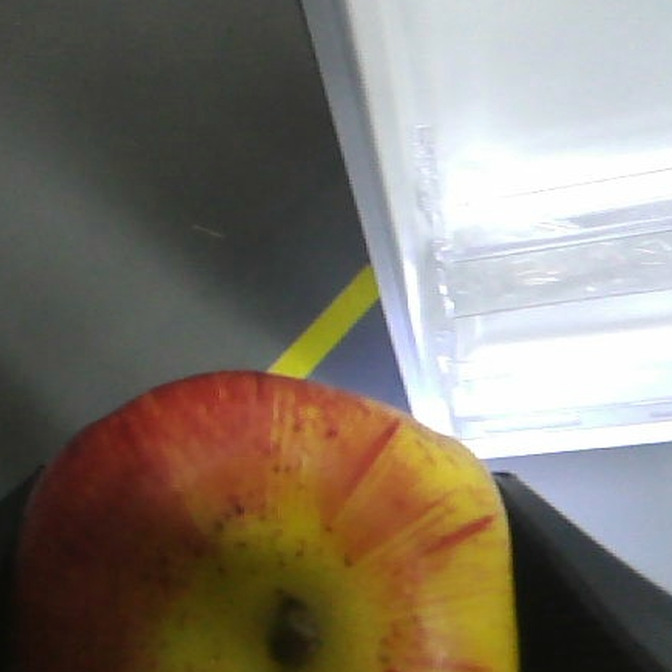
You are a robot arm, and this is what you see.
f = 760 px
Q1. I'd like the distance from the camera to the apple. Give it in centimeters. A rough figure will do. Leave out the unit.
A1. 9

